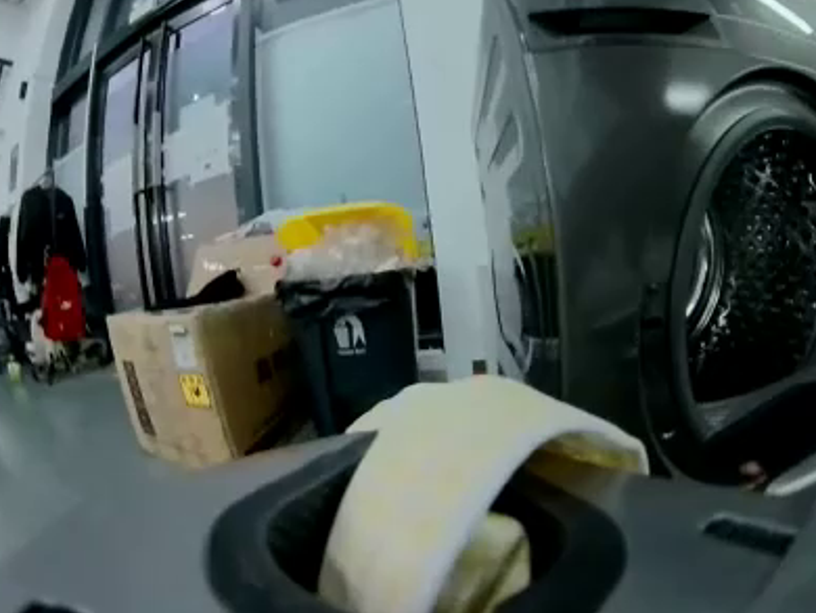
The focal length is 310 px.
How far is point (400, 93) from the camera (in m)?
1.40
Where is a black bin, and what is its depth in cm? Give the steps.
Position in the image: (354, 321)
Endpoints: (303, 359), (413, 327)
Span in pixels = √((413 − 303)² + (359 − 327)²) = 115 px
Physical span ≈ 32.6 cm
Distance = focal length × physical span ÷ span in pixels = 310 × 32.6 ÷ 115 = 87.9 cm
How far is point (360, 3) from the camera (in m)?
1.39
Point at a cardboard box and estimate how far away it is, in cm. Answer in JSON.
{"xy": [206, 377], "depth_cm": 67.1}
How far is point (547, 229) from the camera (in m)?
0.24
